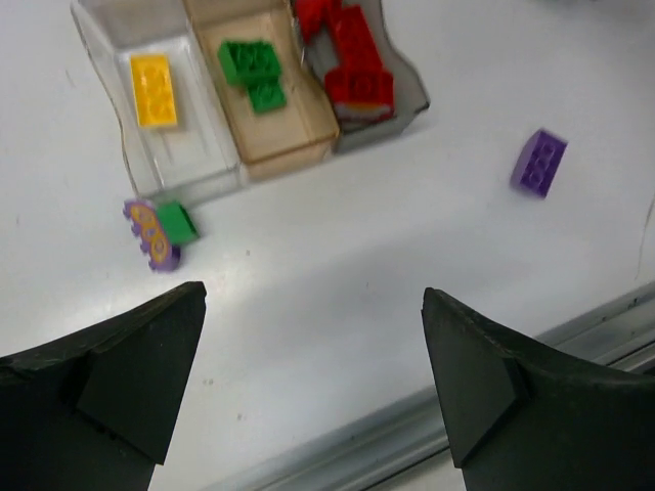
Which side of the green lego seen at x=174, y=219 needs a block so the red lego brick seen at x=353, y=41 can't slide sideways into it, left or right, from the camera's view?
Right

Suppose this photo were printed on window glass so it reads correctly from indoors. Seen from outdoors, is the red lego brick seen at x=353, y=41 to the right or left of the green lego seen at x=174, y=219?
Left

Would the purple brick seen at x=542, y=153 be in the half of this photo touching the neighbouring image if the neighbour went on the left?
No

